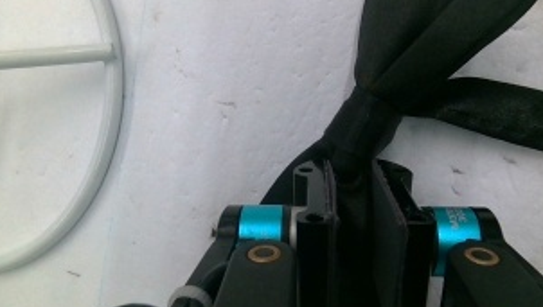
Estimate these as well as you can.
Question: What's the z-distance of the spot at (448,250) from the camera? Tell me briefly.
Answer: It's 0.07 meters away.

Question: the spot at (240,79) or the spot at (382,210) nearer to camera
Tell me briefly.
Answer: The spot at (382,210) is closer.

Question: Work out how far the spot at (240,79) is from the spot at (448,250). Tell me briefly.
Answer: It comes to 0.08 meters.

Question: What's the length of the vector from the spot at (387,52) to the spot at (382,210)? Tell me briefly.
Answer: Roughly 0.04 meters in a straight line.

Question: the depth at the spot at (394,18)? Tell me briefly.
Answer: Looks like 0.09 meters.

